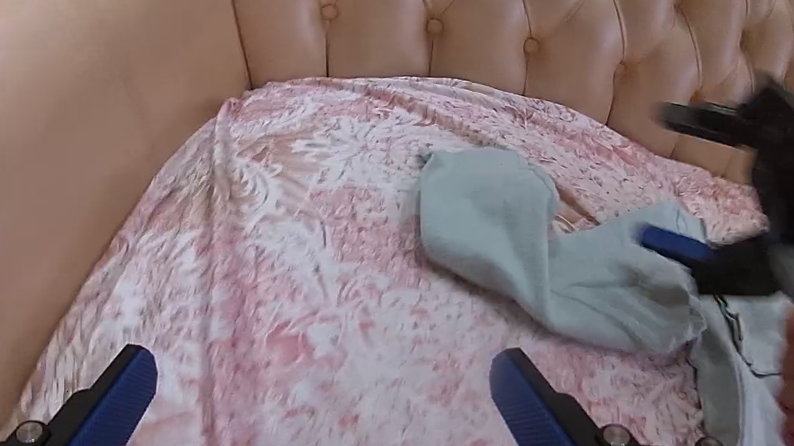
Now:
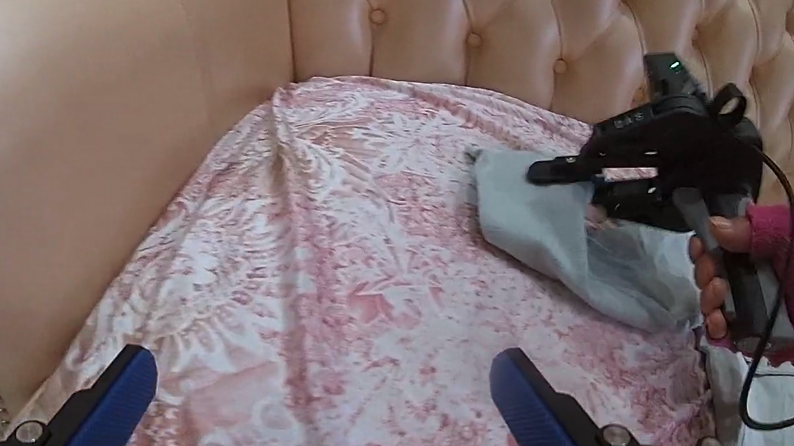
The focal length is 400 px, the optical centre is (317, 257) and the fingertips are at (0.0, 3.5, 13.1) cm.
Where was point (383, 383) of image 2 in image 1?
[299, 433]
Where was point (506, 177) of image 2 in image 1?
[456, 182]
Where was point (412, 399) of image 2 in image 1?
out of view
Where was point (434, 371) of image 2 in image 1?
[357, 419]
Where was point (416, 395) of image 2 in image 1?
out of view
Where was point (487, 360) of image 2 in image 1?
[420, 405]
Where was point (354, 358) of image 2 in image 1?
[270, 407]
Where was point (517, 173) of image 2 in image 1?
[470, 177]
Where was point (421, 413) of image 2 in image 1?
out of view
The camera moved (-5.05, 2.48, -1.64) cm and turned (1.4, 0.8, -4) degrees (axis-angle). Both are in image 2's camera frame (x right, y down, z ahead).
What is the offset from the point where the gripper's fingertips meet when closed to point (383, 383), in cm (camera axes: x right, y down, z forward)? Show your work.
Same point in image 1: (299, 433)
Lens distortion: small
With the camera's turn undone = (299, 433) rotated by (-1.4, -0.8, 4) degrees = (280, 443)
Disparity in x = 280 − 383 = -103 px
Pixels from centre = 280 − 317 = -37 px
Depth = (focal length × move right − pixels from centre × move ahead) / disparity = (400 × (-5.05) − (-37) × (-1.64)) / (-103) = (-2020 − 60.68) / (-103) = -2080.68 / (-103) = 20.2 cm
Right of the camera ≈ 3.4 cm
Down from the camera ≈ 6.7 cm
From the fingertips = (right, down, depth) − fingertips = (3.4, 6.7, 20.2) − (0.0, 3.5, 13.1) = (3.4, 3.2, 7.1) cm
If I closed now, would that point be between the fingertips? no
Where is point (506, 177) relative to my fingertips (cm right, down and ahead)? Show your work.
Same point in image 1: (456, 182)
Lens distortion: too large to triangulate
Depth ≈ 29.5 cm
Right of the camera ≈ 15.3 cm
Down from the camera ≈ -6.5 cm
From the fingertips = (right, down, depth) − fingertips = (15.3, -6.5, 29.5) − (0.0, 3.5, 13.1) = (15.3, -10.0, 16.4) cm
If I closed now, would that point be between the fingertips? no
